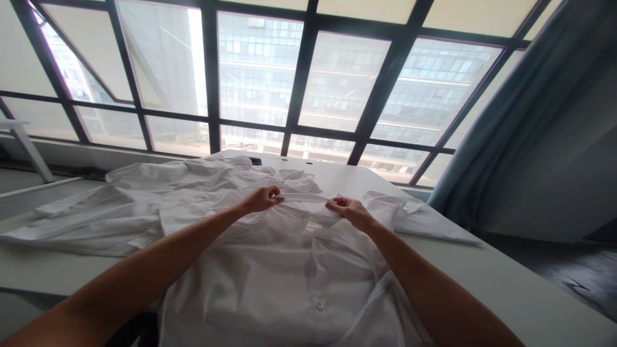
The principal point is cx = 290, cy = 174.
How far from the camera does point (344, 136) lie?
1.644 m

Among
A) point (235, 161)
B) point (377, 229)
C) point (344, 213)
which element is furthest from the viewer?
point (235, 161)

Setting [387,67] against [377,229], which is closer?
[377,229]

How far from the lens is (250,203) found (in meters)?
0.336

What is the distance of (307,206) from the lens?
45.0 centimetres

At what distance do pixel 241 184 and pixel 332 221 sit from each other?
376mm

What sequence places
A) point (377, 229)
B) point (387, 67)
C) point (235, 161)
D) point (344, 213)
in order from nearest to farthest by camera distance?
1. point (377, 229)
2. point (344, 213)
3. point (235, 161)
4. point (387, 67)

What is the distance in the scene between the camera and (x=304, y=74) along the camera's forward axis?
1.387 metres

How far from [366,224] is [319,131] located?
156.9 cm

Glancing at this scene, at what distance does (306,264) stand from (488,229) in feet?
9.080

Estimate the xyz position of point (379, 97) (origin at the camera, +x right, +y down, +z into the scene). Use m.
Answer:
(0.870, -1.001, 1.502)

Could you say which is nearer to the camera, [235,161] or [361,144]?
[235,161]

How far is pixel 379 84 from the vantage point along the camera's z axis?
1.475 meters

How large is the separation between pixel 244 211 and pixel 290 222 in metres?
0.133

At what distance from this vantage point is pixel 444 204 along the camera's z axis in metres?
1.740

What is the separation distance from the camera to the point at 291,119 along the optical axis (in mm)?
1602

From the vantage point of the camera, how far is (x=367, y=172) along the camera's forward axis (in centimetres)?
127.6

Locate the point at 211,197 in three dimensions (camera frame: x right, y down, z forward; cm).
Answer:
(-25.6, 9.9, 50.3)

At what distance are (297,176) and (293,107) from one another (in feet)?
3.952

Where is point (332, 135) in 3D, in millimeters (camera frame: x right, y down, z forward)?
(462, -572, 1663)

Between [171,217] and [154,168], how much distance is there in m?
0.309

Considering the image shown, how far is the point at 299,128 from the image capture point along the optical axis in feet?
5.467

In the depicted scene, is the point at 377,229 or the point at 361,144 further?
the point at 361,144
